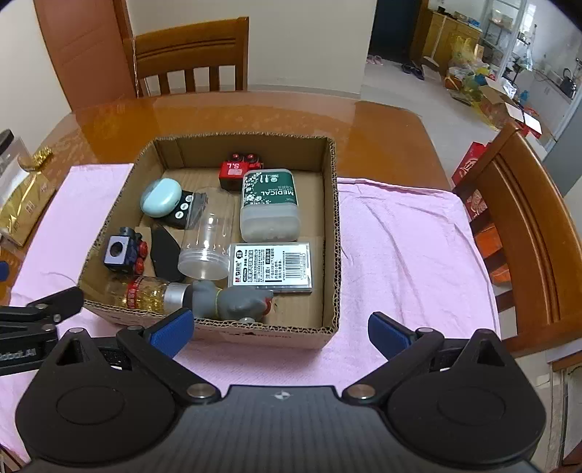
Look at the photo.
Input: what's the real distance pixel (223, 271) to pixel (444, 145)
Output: Around 210.6 cm, point to point.
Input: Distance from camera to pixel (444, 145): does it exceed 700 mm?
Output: yes
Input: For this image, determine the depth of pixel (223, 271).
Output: Roughly 25.8 cm from the viewpoint.
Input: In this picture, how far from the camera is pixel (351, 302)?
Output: 29.2 cm, roughly.
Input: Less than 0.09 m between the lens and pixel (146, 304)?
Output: no
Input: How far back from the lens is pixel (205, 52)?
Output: I'd estimate 61.0 cm.
